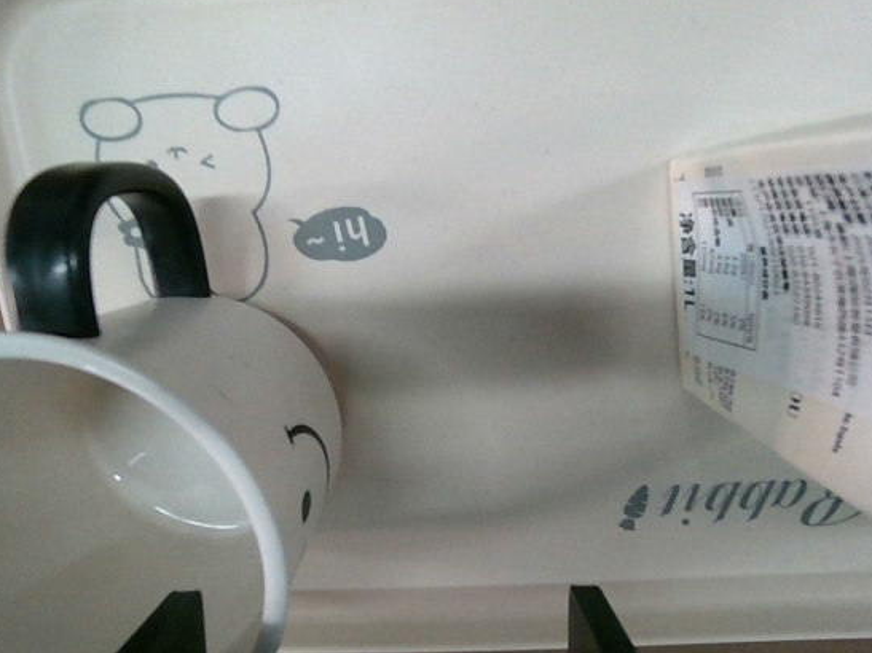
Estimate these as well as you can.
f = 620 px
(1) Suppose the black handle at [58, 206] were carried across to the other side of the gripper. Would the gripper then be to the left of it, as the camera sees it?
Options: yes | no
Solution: yes
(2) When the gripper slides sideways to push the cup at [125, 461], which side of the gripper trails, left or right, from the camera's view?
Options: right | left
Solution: right
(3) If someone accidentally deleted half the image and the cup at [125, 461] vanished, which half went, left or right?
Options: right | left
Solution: left
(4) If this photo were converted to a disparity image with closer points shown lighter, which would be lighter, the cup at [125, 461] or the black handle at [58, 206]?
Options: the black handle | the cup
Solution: the black handle
